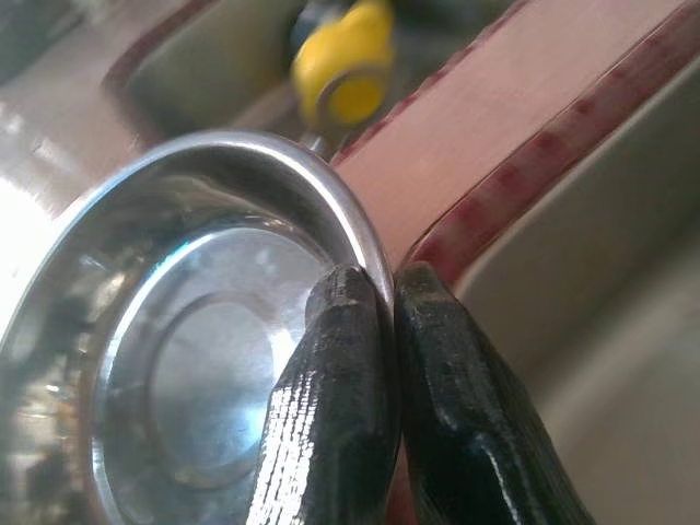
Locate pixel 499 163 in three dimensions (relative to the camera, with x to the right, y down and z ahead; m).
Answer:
(0.058, -0.036, 0.170)

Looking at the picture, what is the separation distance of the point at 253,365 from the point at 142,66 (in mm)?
468

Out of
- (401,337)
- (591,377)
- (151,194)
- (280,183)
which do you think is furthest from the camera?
(591,377)

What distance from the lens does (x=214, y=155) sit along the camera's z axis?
0.457 ft

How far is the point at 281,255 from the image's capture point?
0.482 ft

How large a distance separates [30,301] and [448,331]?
0.502 ft

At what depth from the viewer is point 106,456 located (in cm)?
15.2

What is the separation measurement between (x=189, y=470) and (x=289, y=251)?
79 millimetres

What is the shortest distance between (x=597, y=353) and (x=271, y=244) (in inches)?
8.18

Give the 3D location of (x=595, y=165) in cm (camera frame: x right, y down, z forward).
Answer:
(9.6, -3.5, 17.0)

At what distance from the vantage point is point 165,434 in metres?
0.151

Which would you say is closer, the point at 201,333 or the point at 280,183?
the point at 280,183

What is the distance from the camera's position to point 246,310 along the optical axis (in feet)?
0.492

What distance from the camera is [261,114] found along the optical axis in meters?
0.573

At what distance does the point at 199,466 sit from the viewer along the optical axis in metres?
0.141

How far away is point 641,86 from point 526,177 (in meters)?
0.059

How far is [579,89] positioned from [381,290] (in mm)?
143

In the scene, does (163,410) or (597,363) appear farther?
(597,363)

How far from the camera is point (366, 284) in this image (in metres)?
0.088

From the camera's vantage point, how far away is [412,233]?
161 mm

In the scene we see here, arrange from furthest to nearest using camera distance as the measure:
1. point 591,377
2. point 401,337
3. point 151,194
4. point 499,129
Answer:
point 591,377 > point 499,129 > point 151,194 > point 401,337

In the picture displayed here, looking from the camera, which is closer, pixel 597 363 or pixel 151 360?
pixel 151 360

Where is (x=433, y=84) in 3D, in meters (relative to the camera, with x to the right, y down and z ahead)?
(0.042, -0.086, 0.220)
